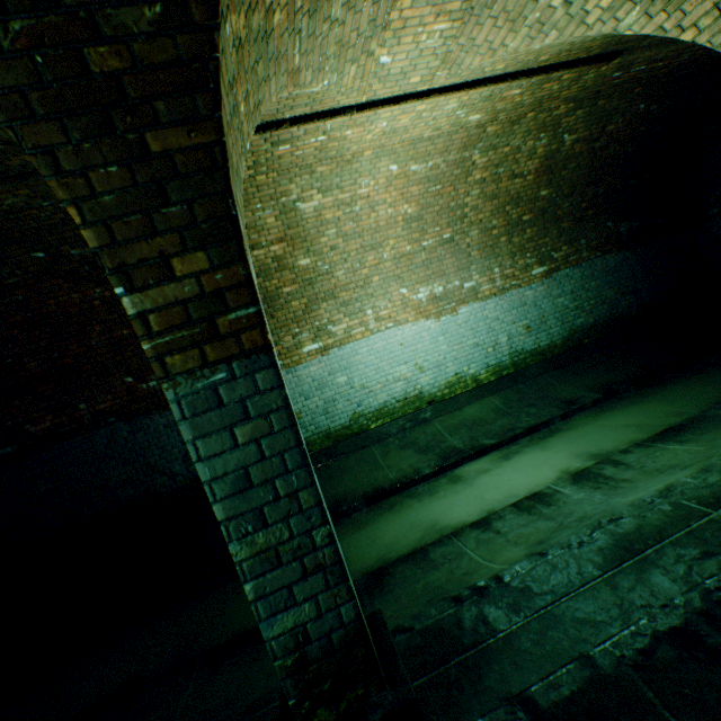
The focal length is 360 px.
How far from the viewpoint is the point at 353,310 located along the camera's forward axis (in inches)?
264

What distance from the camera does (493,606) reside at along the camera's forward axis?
2.19 m

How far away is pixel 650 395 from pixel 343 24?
6367 millimetres

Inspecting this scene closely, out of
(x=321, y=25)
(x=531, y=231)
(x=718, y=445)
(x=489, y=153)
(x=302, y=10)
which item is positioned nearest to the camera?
(x=302, y=10)

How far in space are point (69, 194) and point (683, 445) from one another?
527 cm

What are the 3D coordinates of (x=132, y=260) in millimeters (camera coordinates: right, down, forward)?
(-905, -396, 1431)

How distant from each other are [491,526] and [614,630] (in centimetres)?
177

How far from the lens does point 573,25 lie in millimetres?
3418

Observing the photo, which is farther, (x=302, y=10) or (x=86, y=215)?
(x=302, y=10)

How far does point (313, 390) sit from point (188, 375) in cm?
510

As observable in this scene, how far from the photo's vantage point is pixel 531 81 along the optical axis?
4656 millimetres

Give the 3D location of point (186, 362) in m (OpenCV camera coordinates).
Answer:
(-0.72, 0.01, 1.49)

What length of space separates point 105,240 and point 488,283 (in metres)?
7.00

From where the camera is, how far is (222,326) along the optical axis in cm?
152

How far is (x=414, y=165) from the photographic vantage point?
571 centimetres

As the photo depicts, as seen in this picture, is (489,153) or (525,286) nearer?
(489,153)

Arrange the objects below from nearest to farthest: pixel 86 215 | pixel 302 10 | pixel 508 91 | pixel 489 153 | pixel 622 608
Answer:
pixel 86 215 → pixel 622 608 → pixel 302 10 → pixel 508 91 → pixel 489 153

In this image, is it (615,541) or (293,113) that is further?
(293,113)

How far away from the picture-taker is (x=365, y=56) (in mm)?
3426

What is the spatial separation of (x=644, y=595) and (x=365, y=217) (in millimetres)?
5754

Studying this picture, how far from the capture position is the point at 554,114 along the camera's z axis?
5918mm

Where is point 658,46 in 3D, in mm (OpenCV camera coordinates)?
(4130, -4348, 4996)

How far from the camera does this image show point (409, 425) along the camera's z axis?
682cm
